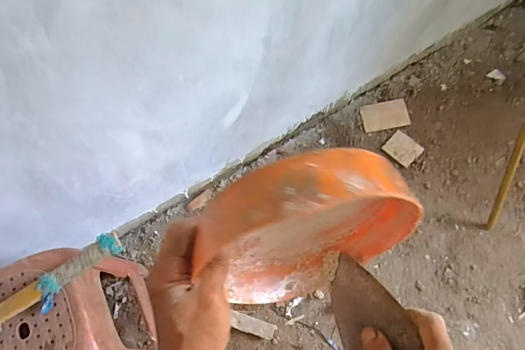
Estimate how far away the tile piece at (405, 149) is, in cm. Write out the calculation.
Edges: (391, 136), (417, 158)
Physical span ≈ 14.0 cm
Apparent span = sqrt((417 - 391)^2 + (158 - 136)^2) = 34 px
Focal length ≈ 360 px
Depth = focal length * physical span / apparent span = 360 * 14.0 / 34 = 148.2 cm
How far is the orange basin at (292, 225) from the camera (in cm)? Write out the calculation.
Edges: (193, 279), (394, 166)
Physical span ≈ 20.9 cm
Apparent span = sqrt((394 - 193)^2 + (279 - 166)^2) = 231 px
Depth = focal length * physical span / apparent span = 360 * 20.9 / 231 = 32.6 cm
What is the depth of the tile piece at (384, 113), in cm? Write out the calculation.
Edges: (361, 120), (408, 110)
Physical span ≈ 20.3 cm
Apparent span = sqrt((408 - 361)^2 + (120 - 110)^2) = 48 px
Depth = focal length * physical span / apparent span = 360 * 20.3 / 48 = 152.2 cm
